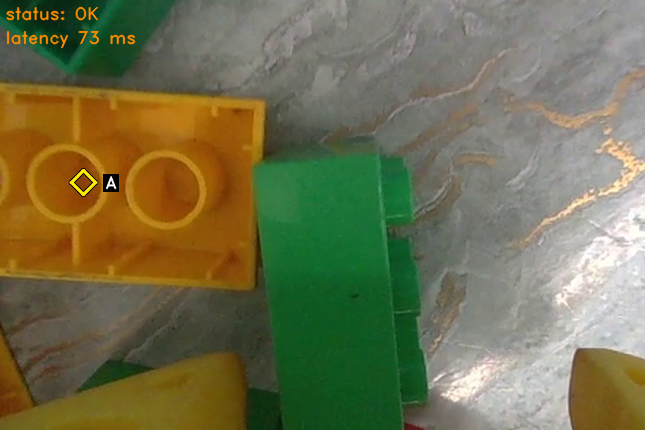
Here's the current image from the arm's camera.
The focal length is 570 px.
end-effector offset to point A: left: 0.058 m, then up: 0.025 m, then forward: 0.022 m
